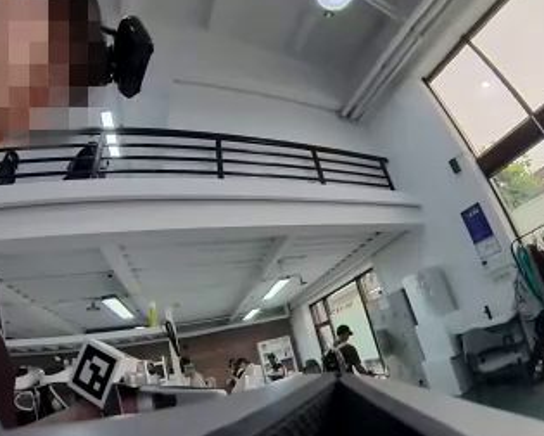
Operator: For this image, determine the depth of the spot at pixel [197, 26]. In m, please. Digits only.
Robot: 4.14
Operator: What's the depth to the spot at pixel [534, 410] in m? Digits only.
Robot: 1.06
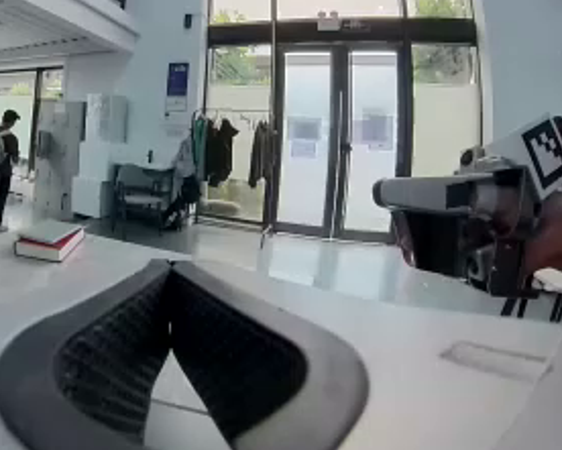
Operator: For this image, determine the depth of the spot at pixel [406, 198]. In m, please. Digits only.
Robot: 0.29
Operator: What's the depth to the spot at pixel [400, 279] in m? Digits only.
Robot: 3.19
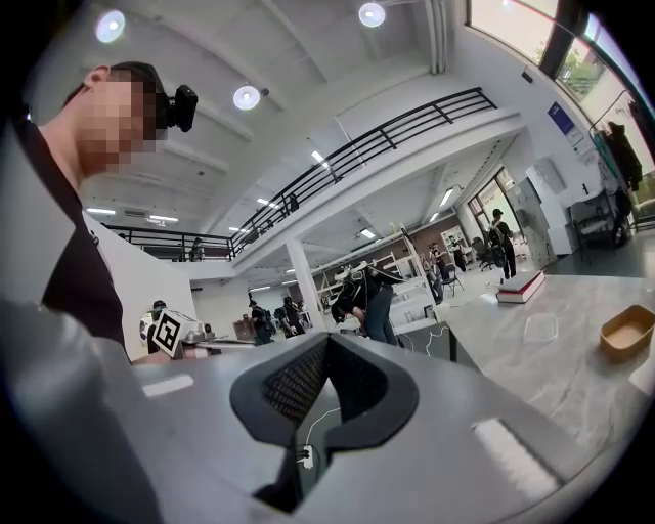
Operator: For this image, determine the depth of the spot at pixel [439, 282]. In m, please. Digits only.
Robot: 2.59
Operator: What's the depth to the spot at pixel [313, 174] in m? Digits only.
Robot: 3.52
